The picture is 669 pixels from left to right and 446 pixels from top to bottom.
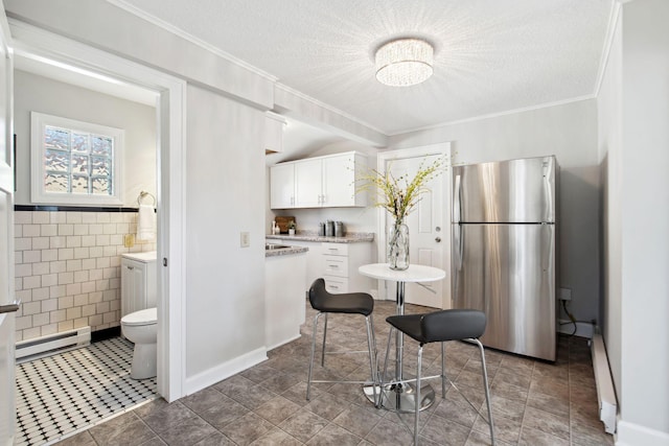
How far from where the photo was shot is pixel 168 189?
1.98 meters

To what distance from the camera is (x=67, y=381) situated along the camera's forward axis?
2.20 metres

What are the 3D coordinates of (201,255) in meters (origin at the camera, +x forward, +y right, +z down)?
(2.15, -0.92, 0.22)

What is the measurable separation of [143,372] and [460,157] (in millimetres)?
3827

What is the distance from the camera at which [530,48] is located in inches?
85.1

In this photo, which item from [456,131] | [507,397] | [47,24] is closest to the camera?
[47,24]

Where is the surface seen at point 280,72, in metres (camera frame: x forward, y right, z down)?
(2.51, -0.43, -1.22)

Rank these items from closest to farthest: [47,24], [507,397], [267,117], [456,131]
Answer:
1. [47,24]
2. [507,397]
3. [267,117]
4. [456,131]

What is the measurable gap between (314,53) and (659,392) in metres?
2.77

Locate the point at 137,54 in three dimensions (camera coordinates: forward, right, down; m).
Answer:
(1.77, -1.13, -0.96)

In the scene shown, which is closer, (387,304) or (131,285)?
(131,285)

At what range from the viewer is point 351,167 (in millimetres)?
4480

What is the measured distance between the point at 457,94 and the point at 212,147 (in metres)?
2.30

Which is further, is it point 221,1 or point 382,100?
point 382,100

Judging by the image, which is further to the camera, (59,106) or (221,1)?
(59,106)

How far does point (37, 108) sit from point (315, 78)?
2388mm

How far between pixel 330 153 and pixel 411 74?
3.06 meters

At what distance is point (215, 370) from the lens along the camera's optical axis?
2229mm

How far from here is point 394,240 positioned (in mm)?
2225

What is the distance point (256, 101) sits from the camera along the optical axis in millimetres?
2457

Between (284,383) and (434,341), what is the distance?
1.20 meters

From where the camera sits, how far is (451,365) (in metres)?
2.50

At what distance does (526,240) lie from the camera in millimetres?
2551
